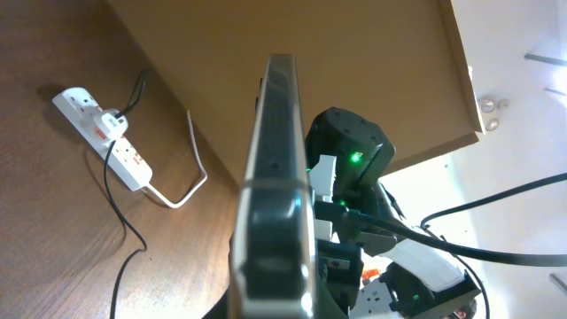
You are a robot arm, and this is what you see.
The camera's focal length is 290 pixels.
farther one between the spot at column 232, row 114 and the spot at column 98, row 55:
spot at column 232, row 114
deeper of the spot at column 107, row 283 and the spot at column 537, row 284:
spot at column 537, row 284
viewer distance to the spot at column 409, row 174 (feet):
9
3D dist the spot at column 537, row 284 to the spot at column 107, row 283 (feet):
13
